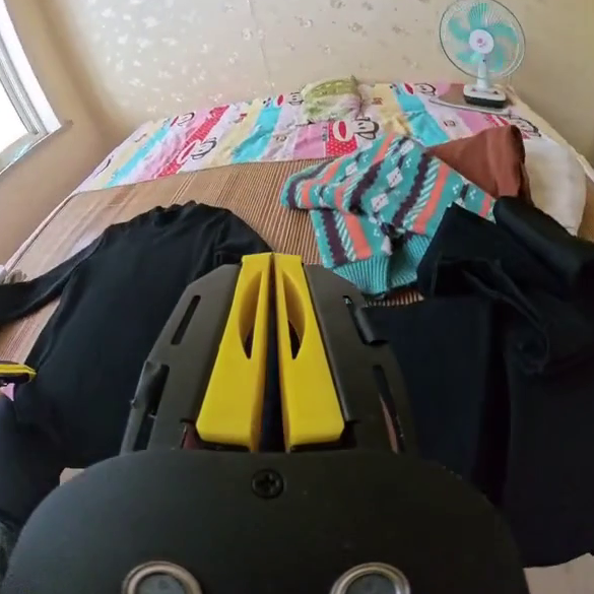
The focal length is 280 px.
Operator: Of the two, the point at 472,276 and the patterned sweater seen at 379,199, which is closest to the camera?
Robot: the point at 472,276
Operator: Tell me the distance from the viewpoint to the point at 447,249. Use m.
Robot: 0.454 m
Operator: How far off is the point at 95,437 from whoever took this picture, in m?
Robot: 0.461 m
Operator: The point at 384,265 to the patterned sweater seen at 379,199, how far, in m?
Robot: 0.157 m
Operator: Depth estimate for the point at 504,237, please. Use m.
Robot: 0.418 m
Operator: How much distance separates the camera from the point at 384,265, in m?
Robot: 0.581 m
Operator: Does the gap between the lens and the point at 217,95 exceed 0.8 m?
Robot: yes
